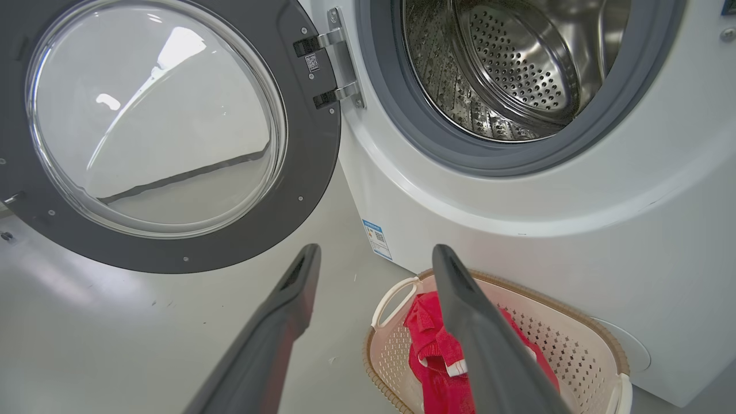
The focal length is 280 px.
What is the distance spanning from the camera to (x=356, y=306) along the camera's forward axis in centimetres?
66.9

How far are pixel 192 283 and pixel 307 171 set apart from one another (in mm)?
738

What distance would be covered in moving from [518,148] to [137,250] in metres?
0.542

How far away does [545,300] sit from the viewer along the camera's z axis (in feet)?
1.270

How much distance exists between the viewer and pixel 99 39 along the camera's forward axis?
291 mm

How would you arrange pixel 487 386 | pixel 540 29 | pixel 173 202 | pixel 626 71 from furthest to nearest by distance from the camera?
1. pixel 540 29
2. pixel 173 202
3. pixel 626 71
4. pixel 487 386

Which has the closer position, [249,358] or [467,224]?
[249,358]

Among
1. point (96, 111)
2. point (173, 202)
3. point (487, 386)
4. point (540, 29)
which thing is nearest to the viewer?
point (487, 386)

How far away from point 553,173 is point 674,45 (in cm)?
14.2

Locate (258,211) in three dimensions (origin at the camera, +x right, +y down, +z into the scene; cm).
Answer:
(-18.0, -3.0, 46.2)

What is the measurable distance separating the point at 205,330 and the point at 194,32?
2.285ft

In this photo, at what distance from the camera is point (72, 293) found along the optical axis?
110.0 centimetres

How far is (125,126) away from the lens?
0.340 m

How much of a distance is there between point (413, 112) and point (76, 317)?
134.6 cm

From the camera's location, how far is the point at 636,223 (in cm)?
26.0

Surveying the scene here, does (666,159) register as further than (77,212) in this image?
No

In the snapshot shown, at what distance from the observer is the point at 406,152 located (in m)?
0.458

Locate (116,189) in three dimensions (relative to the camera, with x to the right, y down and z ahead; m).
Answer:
(-0.334, -0.054, 0.363)

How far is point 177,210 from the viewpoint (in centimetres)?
41.5

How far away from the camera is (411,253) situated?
61.1 cm

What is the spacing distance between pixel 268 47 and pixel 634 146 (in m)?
0.431

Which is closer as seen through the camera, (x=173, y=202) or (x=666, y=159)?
(x=666, y=159)

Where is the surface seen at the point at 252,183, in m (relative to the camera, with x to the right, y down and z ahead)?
(-0.183, -0.074, 0.442)
